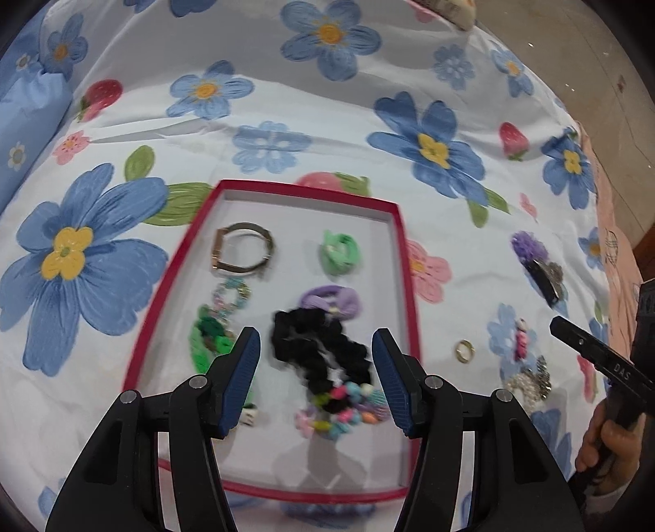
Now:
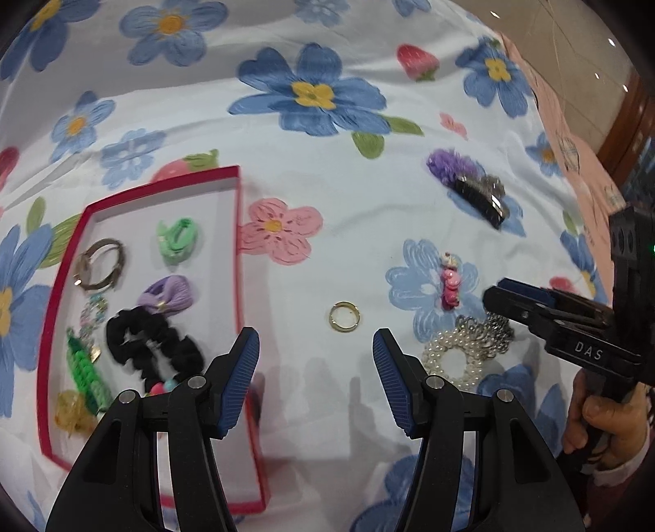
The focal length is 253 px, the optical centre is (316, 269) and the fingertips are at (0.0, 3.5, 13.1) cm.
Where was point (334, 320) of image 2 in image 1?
[459, 353]
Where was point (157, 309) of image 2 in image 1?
[331, 315]
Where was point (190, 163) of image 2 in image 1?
[342, 181]
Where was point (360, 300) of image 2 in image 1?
[473, 341]
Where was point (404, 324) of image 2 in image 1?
[494, 365]
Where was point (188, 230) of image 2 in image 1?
[352, 247]
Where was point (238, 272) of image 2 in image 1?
[411, 301]
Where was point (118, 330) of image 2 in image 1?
[286, 326]
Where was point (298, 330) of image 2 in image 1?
[437, 356]
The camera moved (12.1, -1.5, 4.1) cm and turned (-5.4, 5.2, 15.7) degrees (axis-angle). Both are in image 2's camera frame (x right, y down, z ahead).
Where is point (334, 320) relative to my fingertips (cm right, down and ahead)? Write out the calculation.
Same point in image 1: (459, 353)
Lens distortion: too large to triangulate
Estimated depth ≈ 18.8 cm
Right of the camera = (x - centre x) × depth / focal length = (334 - 316) × 18.8 / 253 = 1.3 cm
Down from the camera = (y - centre y) × depth / focal length = (320 - 269) × 18.8 / 253 = 3.8 cm
From the fingertips = (right, down, depth) - fingertips = (1.3, 3.8, 18.8) - (0.0, 3.5, 13.1) = (1.3, 0.3, 5.7) cm
Is that point where the fingertips would close? no
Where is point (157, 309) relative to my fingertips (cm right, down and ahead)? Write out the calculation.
Same point in image 1: (331, 315)
Lens distortion: too large to triangulate
Estimated depth ≈ 16.6 cm
Right of the camera ≈ -12.2 cm
Down from the camera ≈ 3.2 cm
From the fingertips = (right, down, depth) - fingertips = (-12.2, 3.2, 16.6) - (0.0, 3.5, 13.1) = (-12.2, -0.3, 3.5) cm
Is that point where the fingertips would close? no
